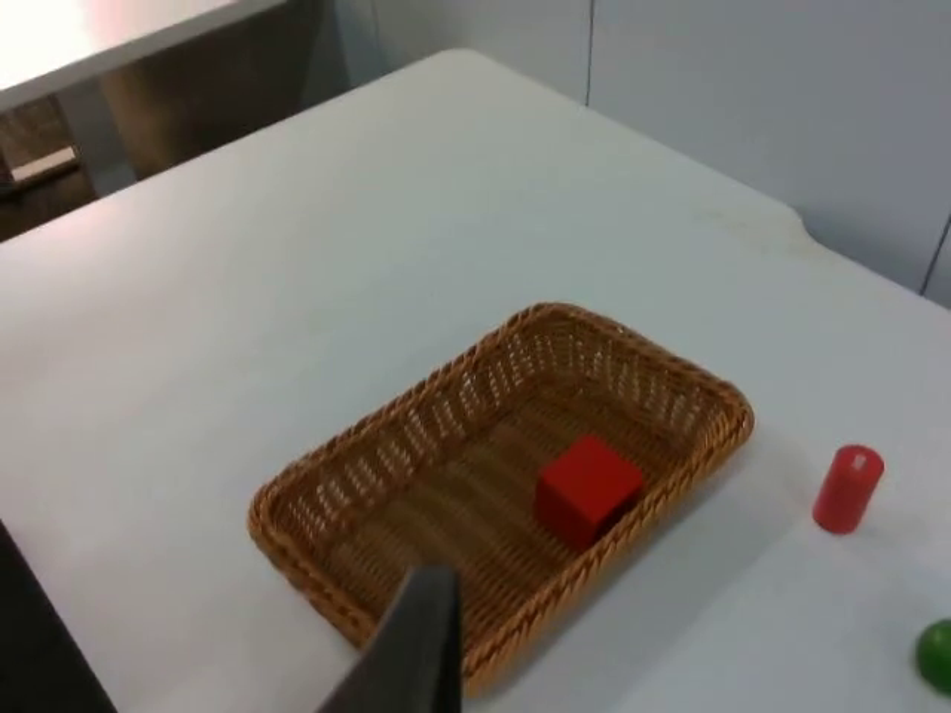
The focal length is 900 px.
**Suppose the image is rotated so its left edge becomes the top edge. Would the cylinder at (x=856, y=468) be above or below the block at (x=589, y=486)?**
below

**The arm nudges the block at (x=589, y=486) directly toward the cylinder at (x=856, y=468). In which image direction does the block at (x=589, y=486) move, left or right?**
right

